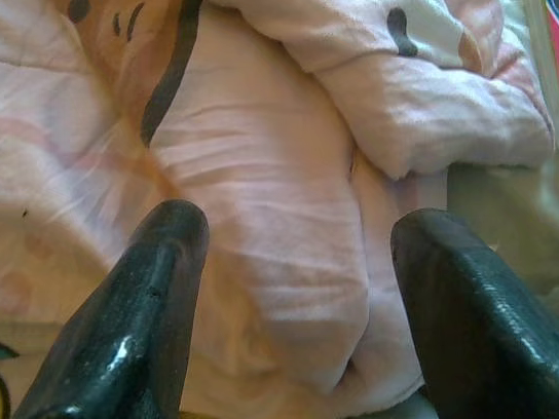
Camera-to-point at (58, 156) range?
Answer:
About 18.6 centimeters
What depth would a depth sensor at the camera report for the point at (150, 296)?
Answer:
About 6.3 centimeters
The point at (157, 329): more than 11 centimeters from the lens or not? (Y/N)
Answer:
N
